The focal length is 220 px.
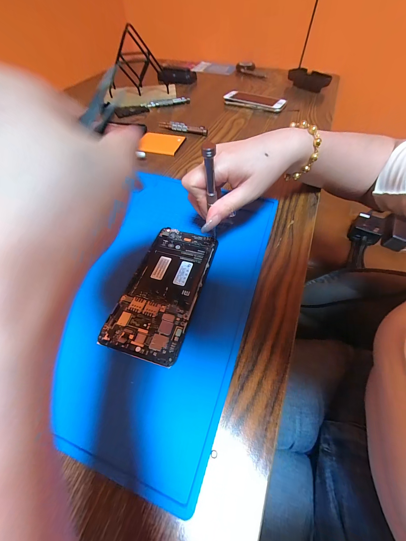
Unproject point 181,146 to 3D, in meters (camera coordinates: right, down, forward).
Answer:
(-0.039, -0.226, 0.395)

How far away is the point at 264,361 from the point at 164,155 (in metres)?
0.364

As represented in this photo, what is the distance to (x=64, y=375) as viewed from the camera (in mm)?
178

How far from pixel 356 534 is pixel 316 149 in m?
0.407

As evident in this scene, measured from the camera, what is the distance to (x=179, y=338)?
0.618 feet

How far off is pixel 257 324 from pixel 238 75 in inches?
30.42

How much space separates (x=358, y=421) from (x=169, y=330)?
27.7 cm

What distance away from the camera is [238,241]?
10.25 inches

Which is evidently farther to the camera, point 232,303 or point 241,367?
point 232,303

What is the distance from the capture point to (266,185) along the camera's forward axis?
0.683ft

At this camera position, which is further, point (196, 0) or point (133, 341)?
point (196, 0)

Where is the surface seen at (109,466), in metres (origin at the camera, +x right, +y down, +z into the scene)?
(-0.063, 0.132, 0.145)

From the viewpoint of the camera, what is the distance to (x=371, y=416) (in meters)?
0.251

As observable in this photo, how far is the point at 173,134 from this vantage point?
430 millimetres

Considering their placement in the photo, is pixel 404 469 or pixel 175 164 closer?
pixel 404 469

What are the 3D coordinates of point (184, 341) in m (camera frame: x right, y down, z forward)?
(-0.016, 0.062, 0.188)

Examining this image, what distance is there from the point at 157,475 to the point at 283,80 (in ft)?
2.762

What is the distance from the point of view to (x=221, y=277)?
22.6 centimetres

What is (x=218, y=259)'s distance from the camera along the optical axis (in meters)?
0.240

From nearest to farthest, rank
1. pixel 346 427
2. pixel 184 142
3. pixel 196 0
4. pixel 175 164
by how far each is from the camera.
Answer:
pixel 346 427 → pixel 175 164 → pixel 184 142 → pixel 196 0

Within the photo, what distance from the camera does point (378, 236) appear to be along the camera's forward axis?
618 mm

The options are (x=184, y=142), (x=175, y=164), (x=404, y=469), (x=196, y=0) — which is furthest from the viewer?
(x=196, y=0)

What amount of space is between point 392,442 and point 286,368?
118 millimetres
